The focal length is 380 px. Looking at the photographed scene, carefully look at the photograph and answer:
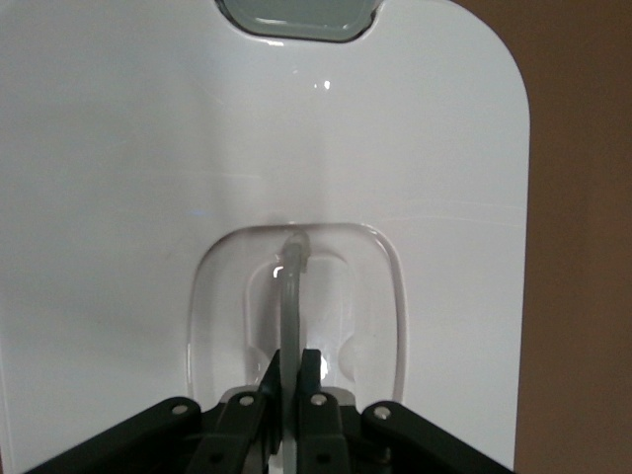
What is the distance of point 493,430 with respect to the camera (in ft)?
0.669

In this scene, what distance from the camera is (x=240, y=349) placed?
16.4 cm

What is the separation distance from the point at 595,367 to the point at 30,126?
523 millimetres

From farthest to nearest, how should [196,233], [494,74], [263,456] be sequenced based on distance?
1. [494,74]
2. [196,233]
3. [263,456]

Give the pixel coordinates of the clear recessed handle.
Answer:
[295,286]

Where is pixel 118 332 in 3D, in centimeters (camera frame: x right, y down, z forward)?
(-8.2, 3.7, 15.5)

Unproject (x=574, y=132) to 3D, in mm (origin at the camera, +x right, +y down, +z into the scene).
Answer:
(252, -107, 374)

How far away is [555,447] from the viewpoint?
0.411 meters

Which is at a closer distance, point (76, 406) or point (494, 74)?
point (76, 406)

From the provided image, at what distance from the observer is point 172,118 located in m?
0.149

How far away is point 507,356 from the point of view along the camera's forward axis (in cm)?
19.9

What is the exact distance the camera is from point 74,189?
0.475 ft

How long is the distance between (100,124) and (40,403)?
11.3cm

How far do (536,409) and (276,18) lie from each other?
44.0cm

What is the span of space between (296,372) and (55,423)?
0.344ft

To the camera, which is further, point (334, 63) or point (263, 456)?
point (334, 63)

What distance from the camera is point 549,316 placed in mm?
391

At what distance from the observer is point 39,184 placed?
0.142m
